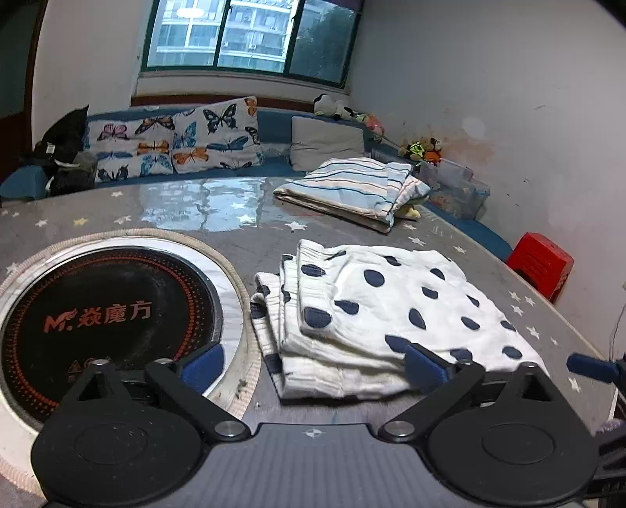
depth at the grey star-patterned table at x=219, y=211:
41.0 centimeters
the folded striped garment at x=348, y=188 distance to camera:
46.9 centimeters
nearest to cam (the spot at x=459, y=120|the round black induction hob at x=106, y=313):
the round black induction hob at x=106, y=313
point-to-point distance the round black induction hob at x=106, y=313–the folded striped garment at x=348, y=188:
39.8 centimeters
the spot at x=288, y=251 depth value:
35.1 centimeters
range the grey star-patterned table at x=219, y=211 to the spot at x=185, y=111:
160.5 centimeters
